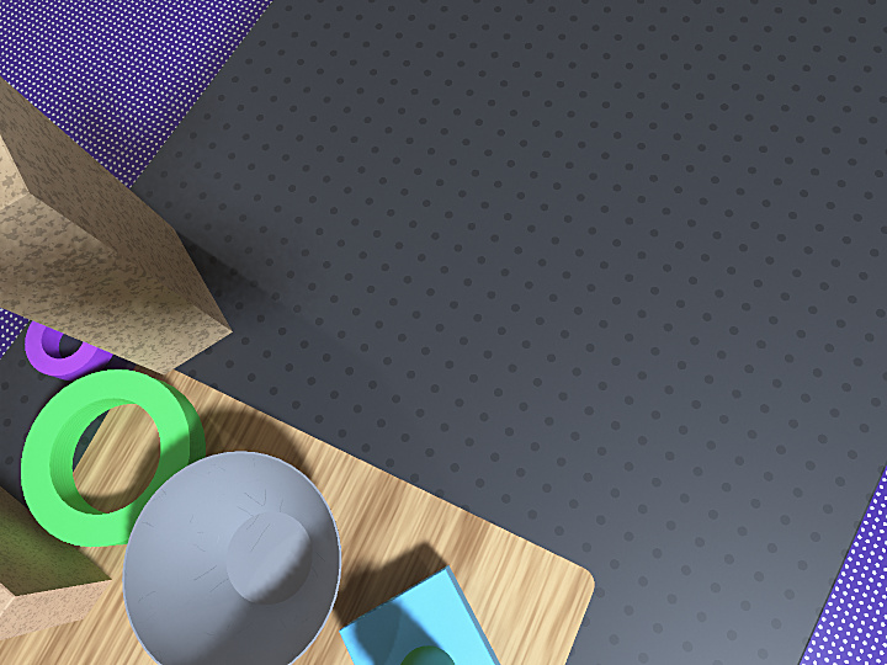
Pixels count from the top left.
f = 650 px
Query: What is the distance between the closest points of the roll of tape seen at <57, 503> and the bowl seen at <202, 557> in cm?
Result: 2.1
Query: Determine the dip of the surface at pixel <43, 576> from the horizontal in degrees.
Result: 90
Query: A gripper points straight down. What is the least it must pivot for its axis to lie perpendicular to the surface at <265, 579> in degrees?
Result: 0
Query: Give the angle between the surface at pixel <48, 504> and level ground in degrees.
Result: 0
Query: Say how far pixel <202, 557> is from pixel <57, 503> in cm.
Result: 10.4
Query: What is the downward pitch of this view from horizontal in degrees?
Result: 74
